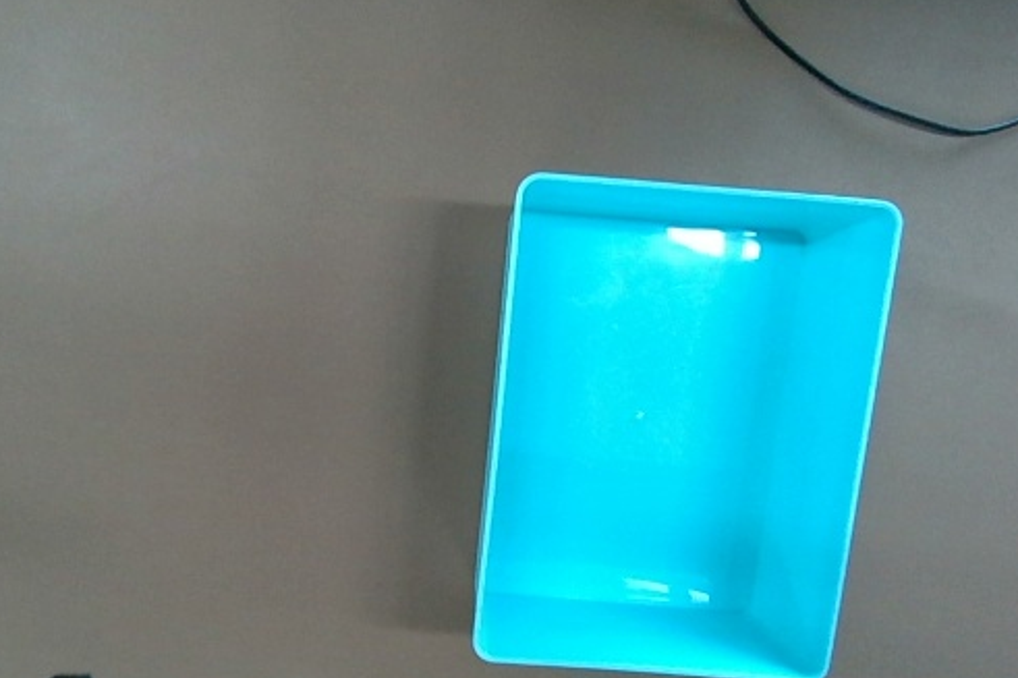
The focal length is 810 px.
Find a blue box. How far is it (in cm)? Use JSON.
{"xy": [691, 330], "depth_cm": 60.4}
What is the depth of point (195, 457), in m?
0.63
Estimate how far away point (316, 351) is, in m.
0.61
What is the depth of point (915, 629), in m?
0.64
